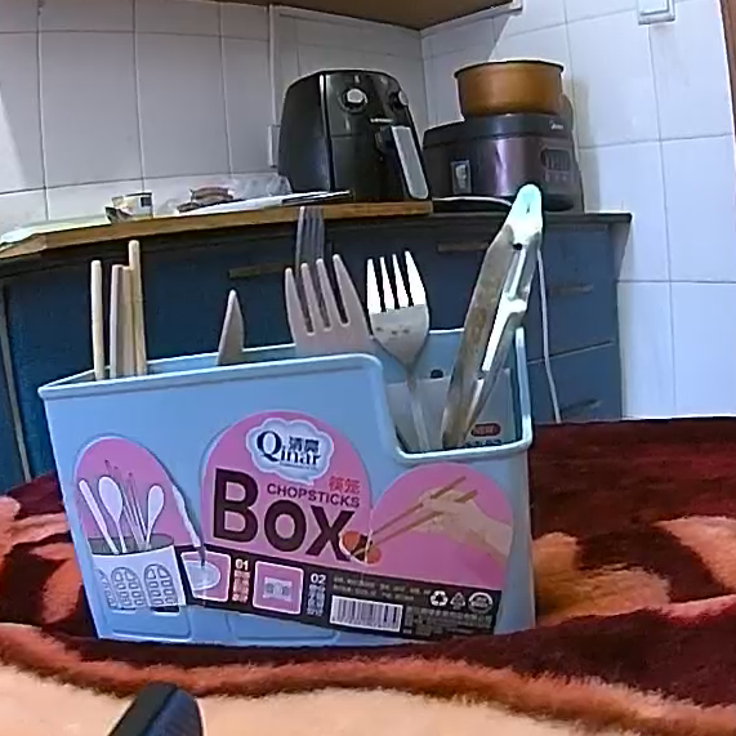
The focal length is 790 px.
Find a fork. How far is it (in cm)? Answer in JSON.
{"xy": [325, 319], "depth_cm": 25.9}
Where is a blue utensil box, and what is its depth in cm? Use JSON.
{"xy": [254, 504], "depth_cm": 27.7}
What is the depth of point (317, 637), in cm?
29.0
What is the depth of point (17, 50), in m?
1.055
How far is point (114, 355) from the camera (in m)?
0.321
